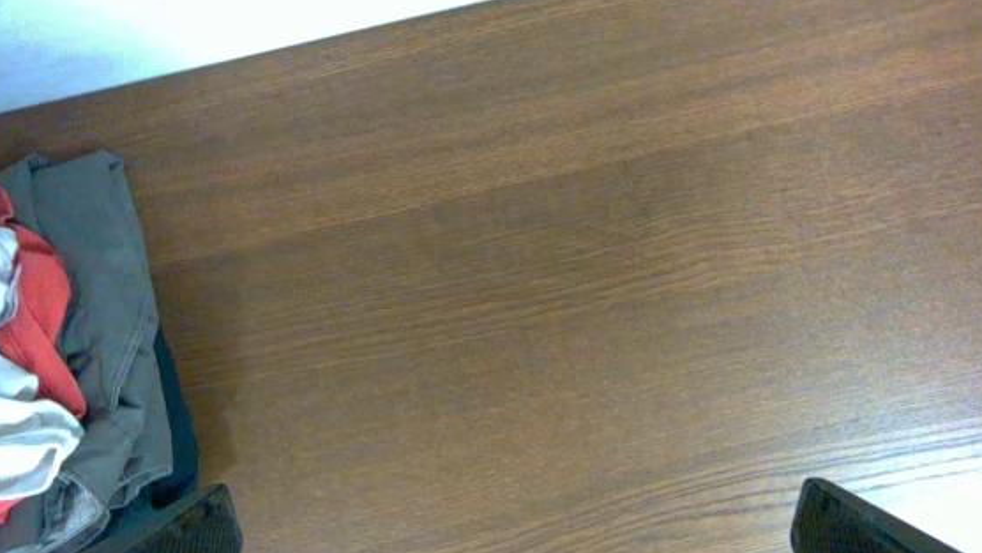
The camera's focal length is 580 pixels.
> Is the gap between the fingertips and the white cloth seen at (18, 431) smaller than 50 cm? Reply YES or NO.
YES
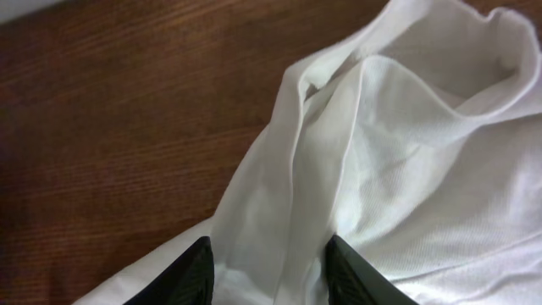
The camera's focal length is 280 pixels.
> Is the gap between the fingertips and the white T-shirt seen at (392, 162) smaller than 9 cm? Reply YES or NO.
YES
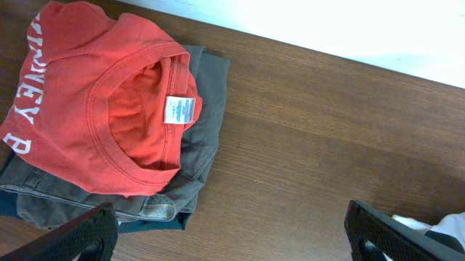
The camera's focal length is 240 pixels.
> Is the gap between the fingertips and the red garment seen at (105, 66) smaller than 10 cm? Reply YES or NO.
NO
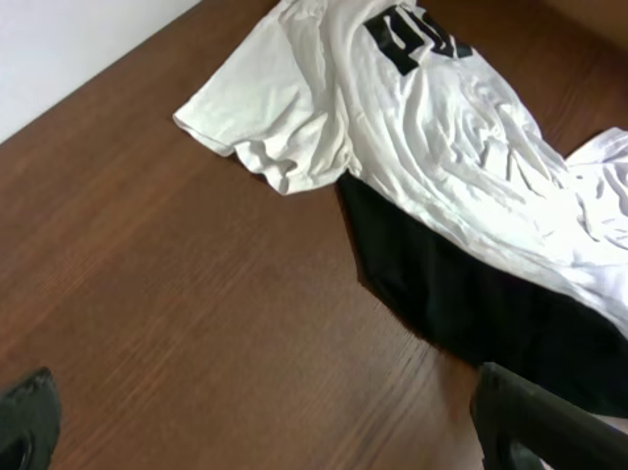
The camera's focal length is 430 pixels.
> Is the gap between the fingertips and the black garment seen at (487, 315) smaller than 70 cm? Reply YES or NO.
YES
